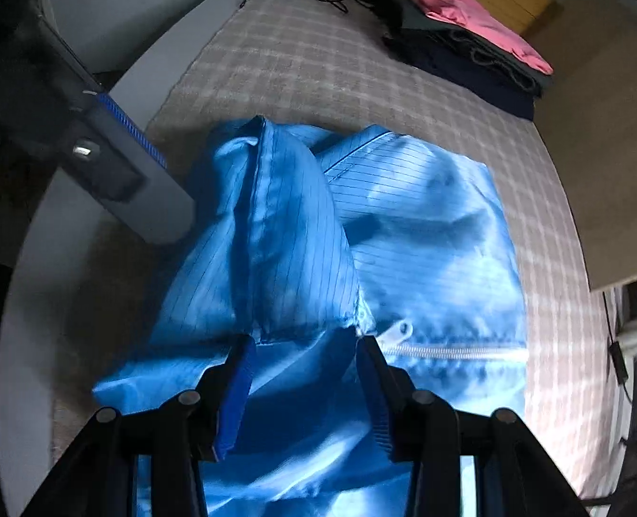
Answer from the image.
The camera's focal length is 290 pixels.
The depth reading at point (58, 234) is 14.7 cm.
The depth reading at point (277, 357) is 12.6 cm.
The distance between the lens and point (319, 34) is 31.3 cm.
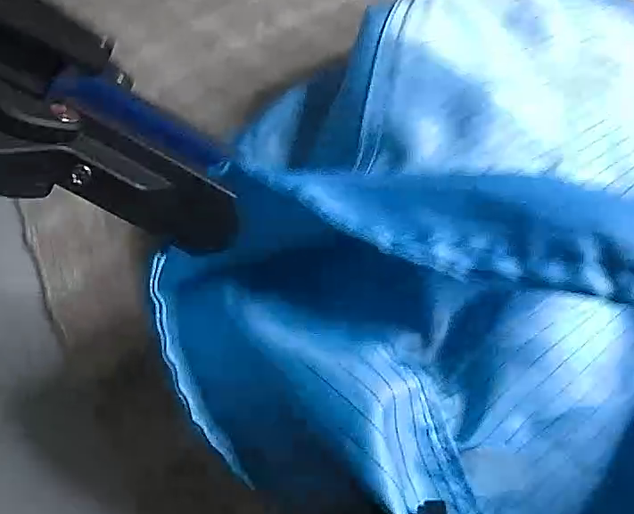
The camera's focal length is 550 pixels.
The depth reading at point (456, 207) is 13.1 cm.
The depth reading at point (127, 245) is 22.1 cm.
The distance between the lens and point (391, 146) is 17.7 cm.
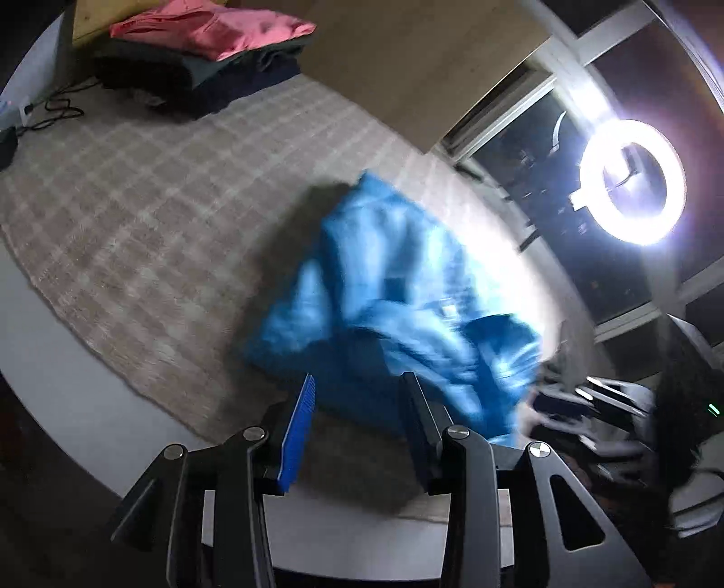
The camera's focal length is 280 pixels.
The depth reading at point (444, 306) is 28.7 cm.
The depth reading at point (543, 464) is 5.7 cm.
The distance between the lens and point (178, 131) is 21.8 cm.
